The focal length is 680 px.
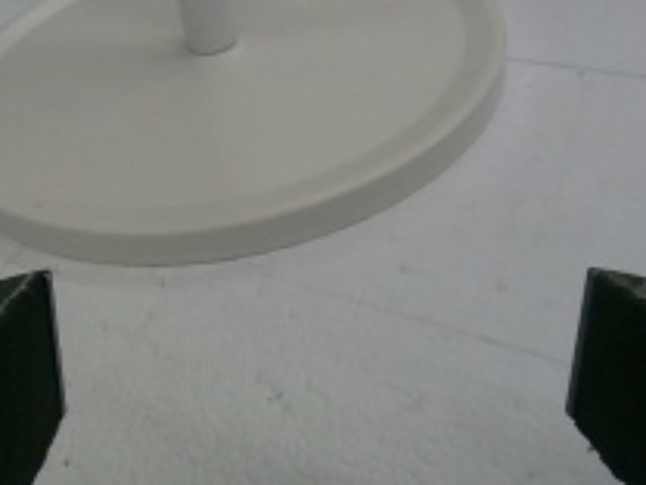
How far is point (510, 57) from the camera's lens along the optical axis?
246 mm

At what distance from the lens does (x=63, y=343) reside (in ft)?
0.539

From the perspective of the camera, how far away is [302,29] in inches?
9.83

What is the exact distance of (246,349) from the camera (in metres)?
0.159

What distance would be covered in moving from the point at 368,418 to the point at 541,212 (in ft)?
0.258

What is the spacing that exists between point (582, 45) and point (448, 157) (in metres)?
0.081

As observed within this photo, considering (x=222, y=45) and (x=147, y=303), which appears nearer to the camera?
(x=147, y=303)

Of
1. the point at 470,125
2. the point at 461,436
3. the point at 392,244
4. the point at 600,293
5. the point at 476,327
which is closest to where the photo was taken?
the point at 600,293

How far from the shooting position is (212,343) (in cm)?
16.1

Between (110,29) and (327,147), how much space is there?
0.129 m

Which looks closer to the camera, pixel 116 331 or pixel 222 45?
pixel 116 331

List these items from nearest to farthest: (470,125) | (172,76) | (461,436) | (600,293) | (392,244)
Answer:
(600,293), (461,436), (392,244), (470,125), (172,76)

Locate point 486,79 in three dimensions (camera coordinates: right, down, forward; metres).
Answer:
(0.049, -0.050, 0.218)

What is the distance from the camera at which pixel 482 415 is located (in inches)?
5.59

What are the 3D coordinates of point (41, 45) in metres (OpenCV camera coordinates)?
(-0.114, -0.080, 0.265)

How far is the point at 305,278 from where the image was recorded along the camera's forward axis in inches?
6.89

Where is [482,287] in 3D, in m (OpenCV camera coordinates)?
(0.038, 0.011, 0.168)

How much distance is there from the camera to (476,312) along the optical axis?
0.533 ft

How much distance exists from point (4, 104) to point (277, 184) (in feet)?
0.388

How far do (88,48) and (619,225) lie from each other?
0.198 metres

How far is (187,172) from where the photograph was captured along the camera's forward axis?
193 millimetres

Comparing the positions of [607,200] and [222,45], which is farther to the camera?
[222,45]

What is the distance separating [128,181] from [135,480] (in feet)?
0.297
